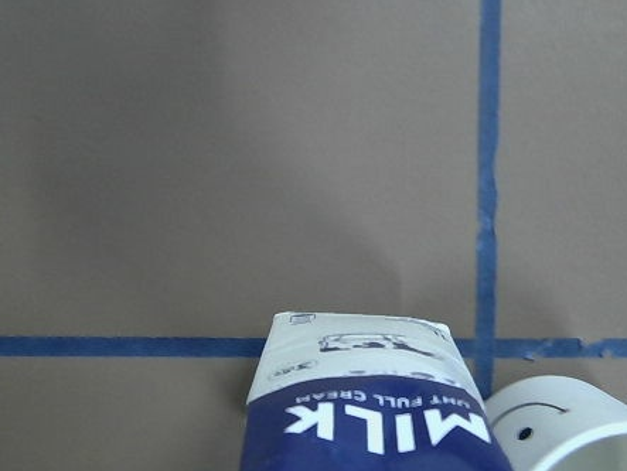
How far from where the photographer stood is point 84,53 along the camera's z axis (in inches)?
12.25

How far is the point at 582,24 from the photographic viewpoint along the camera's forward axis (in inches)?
12.43

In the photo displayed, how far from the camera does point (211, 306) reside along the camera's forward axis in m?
0.317

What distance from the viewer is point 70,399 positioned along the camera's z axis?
0.317 meters

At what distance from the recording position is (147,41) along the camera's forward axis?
0.311 m

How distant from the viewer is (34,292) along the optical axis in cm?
31.4

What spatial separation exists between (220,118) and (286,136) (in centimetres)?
3.2

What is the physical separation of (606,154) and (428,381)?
17.3 centimetres

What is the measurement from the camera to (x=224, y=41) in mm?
312

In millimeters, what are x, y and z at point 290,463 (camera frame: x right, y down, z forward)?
(-6, 61, 174)

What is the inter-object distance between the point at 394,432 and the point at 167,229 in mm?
169

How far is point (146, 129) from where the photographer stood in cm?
31.3

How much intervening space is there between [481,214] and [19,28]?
0.769 ft

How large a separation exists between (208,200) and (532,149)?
0.518 feet

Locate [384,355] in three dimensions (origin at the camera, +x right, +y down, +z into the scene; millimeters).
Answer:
(25, 42, 228)

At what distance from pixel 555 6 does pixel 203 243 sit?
204 mm

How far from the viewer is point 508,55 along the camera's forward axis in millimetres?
316

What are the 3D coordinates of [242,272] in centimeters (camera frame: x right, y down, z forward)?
(-3.4, 1.8, 31.6)
